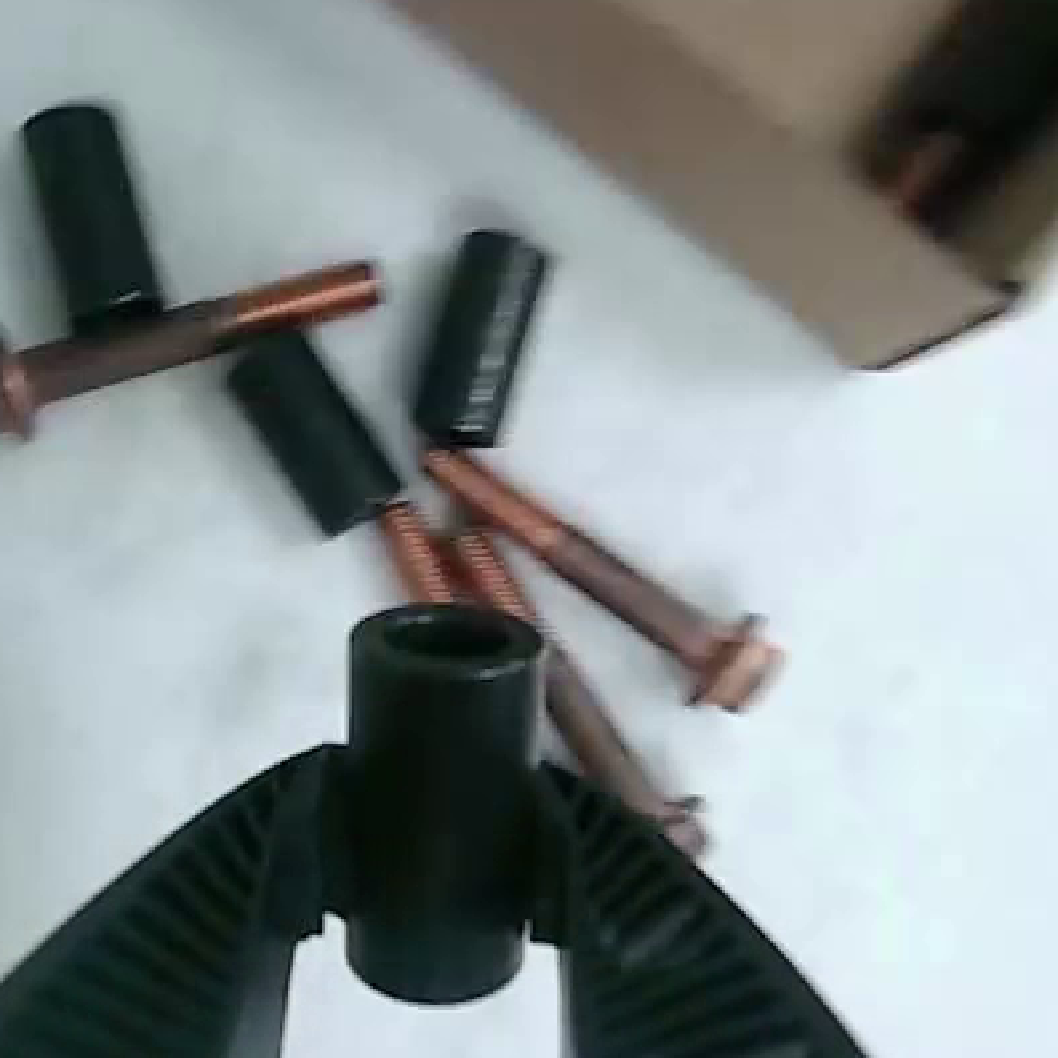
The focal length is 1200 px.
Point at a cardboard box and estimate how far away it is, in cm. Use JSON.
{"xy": [667, 102], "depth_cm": 18.5}
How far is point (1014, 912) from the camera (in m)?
0.231
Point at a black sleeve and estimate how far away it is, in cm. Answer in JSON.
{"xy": [443, 782], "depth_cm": 12.4}
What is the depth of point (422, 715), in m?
0.122
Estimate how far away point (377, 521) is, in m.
0.217
